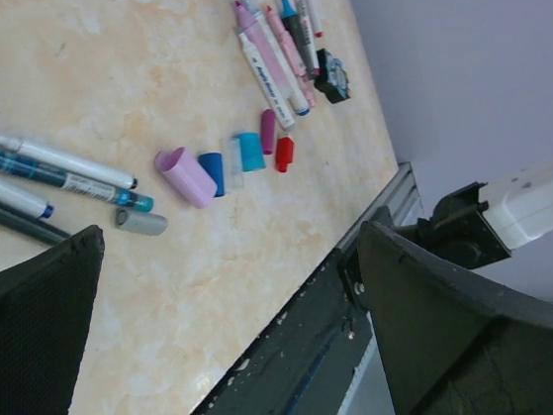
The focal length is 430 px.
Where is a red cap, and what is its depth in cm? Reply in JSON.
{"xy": [284, 153], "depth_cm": 40.1}
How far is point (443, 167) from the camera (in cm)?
76.5
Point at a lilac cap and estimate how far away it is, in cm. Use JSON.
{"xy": [184, 175], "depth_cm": 27.5}
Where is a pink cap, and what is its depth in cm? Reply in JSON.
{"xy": [268, 130], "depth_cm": 38.9}
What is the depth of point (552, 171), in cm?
39.7
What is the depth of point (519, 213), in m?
0.409
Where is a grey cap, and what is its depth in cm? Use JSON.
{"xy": [140, 222], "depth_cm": 24.7}
